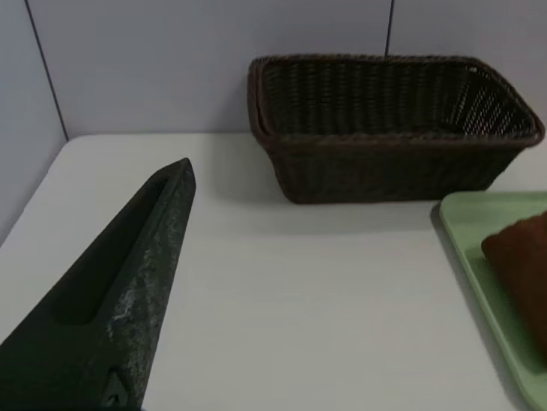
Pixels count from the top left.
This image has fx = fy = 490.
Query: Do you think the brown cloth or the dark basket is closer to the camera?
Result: The nearer one is the brown cloth.
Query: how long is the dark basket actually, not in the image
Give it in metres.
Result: I'd guess 0.289 m.
